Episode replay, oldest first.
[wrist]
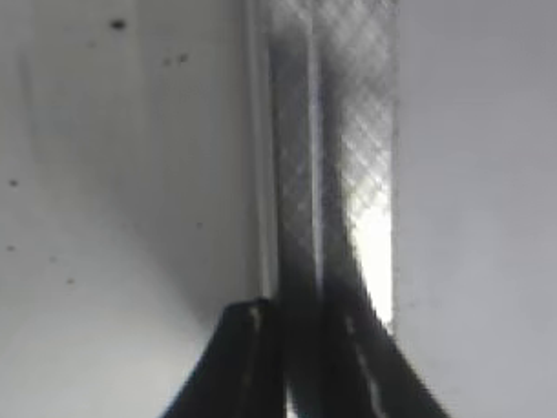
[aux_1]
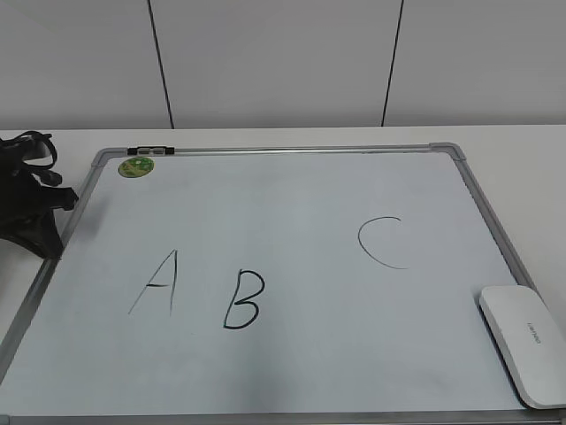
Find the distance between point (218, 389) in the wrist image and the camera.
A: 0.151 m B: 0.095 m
B

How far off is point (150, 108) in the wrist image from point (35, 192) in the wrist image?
0.018 m

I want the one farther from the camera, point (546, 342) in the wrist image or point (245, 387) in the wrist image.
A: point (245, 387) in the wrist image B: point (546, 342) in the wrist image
B

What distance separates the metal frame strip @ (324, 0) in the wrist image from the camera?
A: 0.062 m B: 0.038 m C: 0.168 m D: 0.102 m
D

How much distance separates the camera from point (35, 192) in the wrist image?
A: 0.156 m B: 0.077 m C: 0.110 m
C

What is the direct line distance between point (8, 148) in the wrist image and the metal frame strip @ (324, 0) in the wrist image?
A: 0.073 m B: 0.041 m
B

